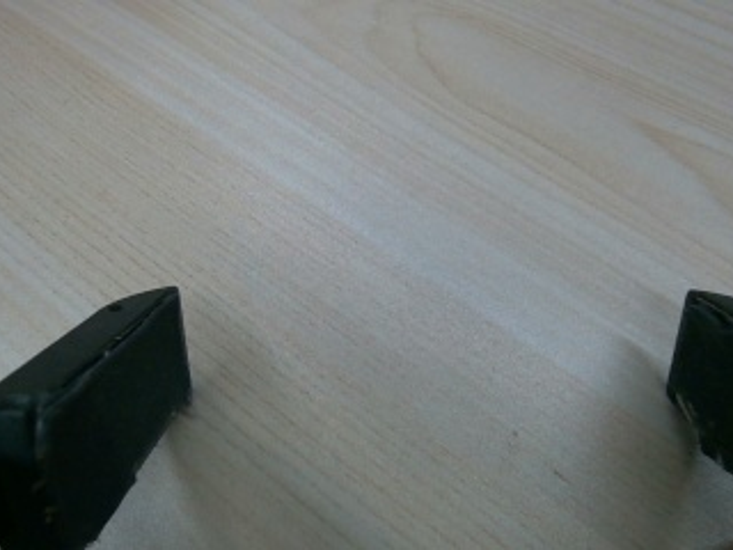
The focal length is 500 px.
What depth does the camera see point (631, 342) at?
around 4 inches
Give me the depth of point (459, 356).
around 4 inches
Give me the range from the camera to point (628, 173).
around 5 inches
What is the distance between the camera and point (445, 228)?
around 5 inches
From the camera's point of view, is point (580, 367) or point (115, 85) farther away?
point (115, 85)
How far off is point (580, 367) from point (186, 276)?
around 4 inches
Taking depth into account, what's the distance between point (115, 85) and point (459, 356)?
around 5 inches
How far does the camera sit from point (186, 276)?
around 5 inches
